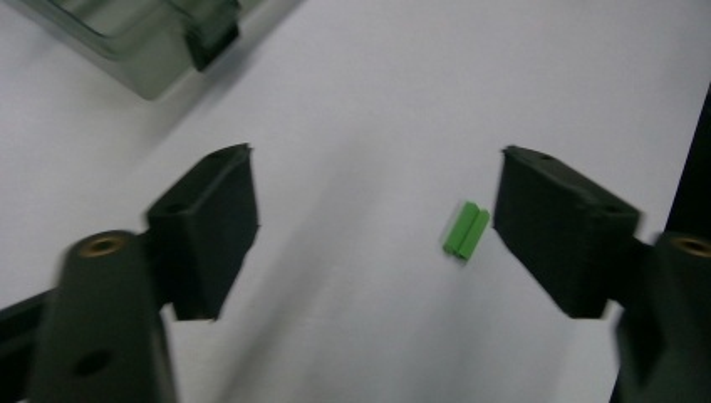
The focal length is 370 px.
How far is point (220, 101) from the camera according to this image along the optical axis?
0.164m

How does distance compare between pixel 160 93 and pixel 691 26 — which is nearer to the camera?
pixel 160 93

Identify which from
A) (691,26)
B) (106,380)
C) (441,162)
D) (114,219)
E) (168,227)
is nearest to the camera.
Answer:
(106,380)

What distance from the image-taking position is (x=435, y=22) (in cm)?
20.0

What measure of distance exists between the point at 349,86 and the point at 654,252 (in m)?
0.140

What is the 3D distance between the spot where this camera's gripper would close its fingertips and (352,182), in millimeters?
55

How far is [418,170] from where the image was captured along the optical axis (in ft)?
0.557

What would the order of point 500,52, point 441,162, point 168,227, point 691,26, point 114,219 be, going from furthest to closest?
1. point 691,26
2. point 500,52
3. point 441,162
4. point 114,219
5. point 168,227

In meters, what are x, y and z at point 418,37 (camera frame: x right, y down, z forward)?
(0.034, -0.088, 0.194)

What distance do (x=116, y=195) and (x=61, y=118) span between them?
0.140 feet

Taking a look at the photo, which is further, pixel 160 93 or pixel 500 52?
pixel 500 52

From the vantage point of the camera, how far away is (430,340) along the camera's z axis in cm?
14.7

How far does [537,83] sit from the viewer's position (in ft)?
0.654

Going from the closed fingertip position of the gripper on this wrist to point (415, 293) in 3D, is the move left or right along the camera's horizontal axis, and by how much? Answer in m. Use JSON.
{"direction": "right", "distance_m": 0.020}

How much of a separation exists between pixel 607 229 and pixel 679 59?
23.2cm

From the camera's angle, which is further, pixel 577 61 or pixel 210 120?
pixel 577 61

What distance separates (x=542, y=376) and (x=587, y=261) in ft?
0.325

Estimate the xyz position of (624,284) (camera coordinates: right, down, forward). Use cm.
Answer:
(5.8, 1.8, 7.8)

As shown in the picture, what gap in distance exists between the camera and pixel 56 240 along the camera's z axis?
135 millimetres

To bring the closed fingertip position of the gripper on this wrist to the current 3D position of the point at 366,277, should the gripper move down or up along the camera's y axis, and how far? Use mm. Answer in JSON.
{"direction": "down", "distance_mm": 36}

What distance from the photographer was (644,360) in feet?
0.206

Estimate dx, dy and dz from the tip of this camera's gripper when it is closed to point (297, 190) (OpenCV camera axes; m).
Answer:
(-0.030, 0.000, 0.049)

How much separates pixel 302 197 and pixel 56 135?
0.103 meters

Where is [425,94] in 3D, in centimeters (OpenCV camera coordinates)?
(3.5, -5.4, 18.4)

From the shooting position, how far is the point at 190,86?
0.164m

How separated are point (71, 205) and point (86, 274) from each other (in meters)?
0.098

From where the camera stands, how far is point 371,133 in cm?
17.2
